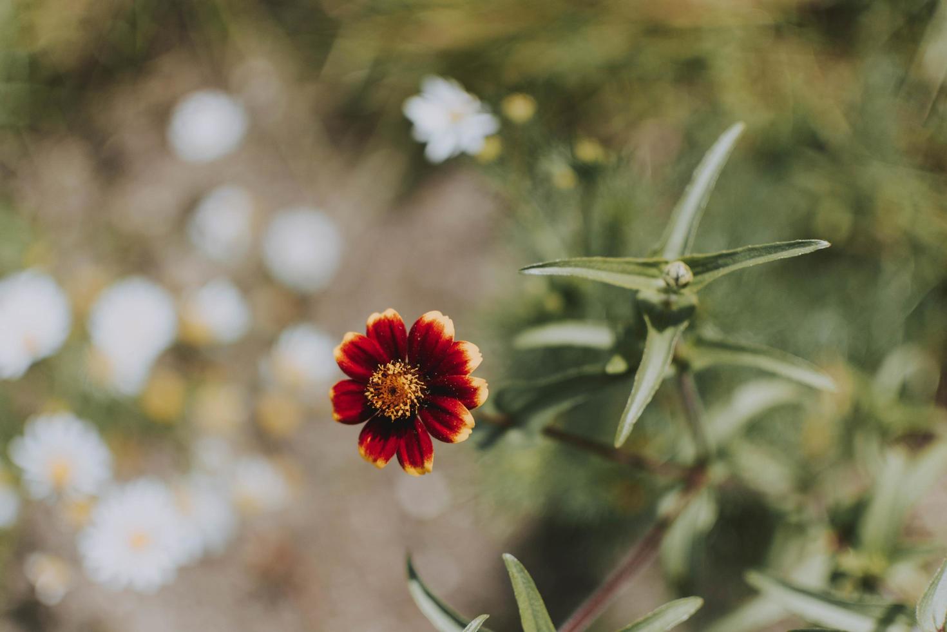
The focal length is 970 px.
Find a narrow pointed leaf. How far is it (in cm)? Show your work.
Pixel: (745, 258)
Edges: (692, 271), (830, 244)
Size in pixels = sqrt((830 - 692)^2 + (271 - 244)^2) = 141 px
Real size: about 3.3 cm
Depth = focal length * real size / size in pixels = 970 * 3.3 / 141 = 22.7 cm
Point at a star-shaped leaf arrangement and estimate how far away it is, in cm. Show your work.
Pixel: (680, 291)
Edges: (620, 444), (728, 129)
Size in pixels = sqrt((728 - 620)^2 + (444 - 129)^2) = 333 px
Real size: about 8.2 cm
Depth = focal length * real size / size in pixels = 970 * 8.2 / 333 = 23.9 cm
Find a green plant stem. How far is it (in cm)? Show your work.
Pixel: (614, 454)
Edges: (543, 429), (685, 474)
Size in pixels = sqrt((685 - 543)^2 + (474 - 429)^2) = 149 px
Real size: about 4.4 cm
Depth = focal length * real size / size in pixels = 970 * 4.4 / 149 = 28.6 cm
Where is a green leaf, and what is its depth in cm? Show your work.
Pixel: (755, 359)
Edges: (687, 346), (833, 382)
Size in pixels = sqrt((833 - 687)^2 + (382 - 346)^2) = 150 px
Real size: about 3.8 cm
Depth = focal length * real size / size in pixels = 970 * 3.8 / 150 = 24.6 cm
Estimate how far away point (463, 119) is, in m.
0.34
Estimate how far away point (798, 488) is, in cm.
37.9
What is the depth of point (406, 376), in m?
0.24
